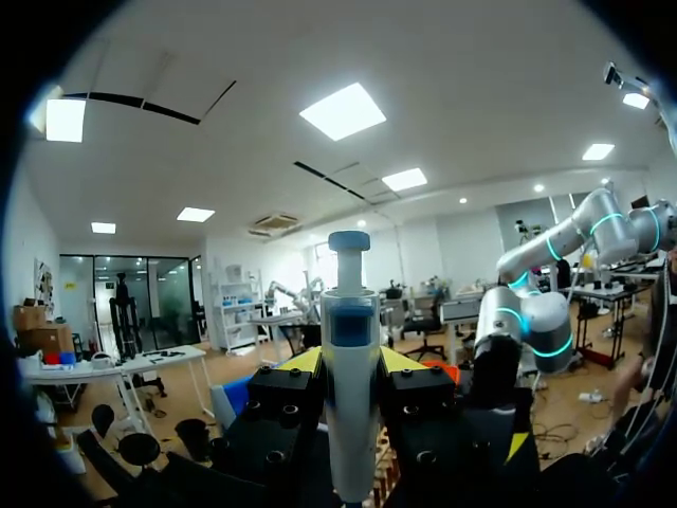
Prompt: What's the distance to the pipette at (349, 370) from the camera position in cm? Roughly is fine.
Response: About 9 cm

Prompt: What's the distance to the spot at (251, 169) from the camera position in cm? Roughly is fine.
Response: About 235 cm

Prompt: What's the distance to the spot at (258, 183) from the camera position in cm? Roughly is fine.
Response: About 271 cm

Prompt: What's the distance to the spot at (245, 112) from the camera position in cm? Roughly is fine.
Response: About 141 cm

Prompt: What's the distance to the spot at (412, 144) from the camera position in cm? Roughly is fine.
Response: About 229 cm

Prompt: What's the distance to the spot at (471, 225) from the camera position in cm? Roughly is fine.
Response: About 484 cm

Prompt: Distance of the spot at (208, 425) from the lens in cm? Roughly is fine.
Response: About 135 cm

Prompt: If I drew a straight line from the spot at (471, 225) to the pipette at (349, 370), how long would it be in cm? Roughly is fine.
Response: About 568 cm

